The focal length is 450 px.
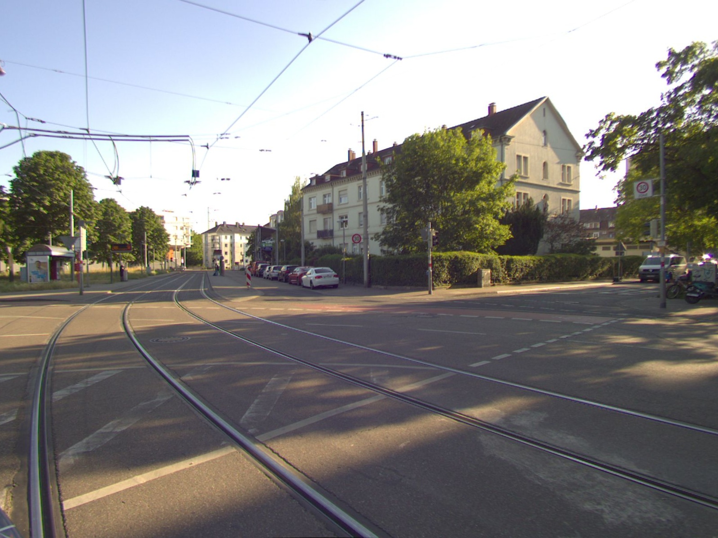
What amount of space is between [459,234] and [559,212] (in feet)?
83.9

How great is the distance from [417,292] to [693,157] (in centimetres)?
1261

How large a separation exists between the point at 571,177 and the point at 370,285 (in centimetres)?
3391

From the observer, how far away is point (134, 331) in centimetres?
1001

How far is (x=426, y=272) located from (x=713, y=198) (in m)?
12.3

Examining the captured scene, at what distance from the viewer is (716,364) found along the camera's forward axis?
6.84 metres

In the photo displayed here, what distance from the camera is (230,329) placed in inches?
405

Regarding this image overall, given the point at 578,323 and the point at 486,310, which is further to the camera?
the point at 486,310

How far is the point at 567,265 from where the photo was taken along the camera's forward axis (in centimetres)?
3309

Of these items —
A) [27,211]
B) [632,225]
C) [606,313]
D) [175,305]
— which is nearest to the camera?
[606,313]

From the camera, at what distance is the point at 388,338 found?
905 cm

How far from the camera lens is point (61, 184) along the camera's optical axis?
4300cm

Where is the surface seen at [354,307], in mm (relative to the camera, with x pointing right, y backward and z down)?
(-194, -16148, 1337)

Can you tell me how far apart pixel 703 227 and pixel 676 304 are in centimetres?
4078

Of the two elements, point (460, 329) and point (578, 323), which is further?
point (578, 323)

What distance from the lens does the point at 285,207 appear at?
74686mm

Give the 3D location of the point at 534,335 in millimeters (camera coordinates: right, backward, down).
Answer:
(3579, -9527, 1326)

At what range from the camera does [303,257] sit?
44888 mm

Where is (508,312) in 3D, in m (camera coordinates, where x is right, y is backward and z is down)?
(4.64, -14.41, 1.32)

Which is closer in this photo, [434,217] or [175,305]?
[175,305]

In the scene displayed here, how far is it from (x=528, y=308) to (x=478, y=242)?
14678 mm

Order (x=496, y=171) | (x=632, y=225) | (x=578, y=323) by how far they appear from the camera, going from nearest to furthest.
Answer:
(x=578, y=323) → (x=496, y=171) → (x=632, y=225)

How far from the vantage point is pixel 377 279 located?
26631mm
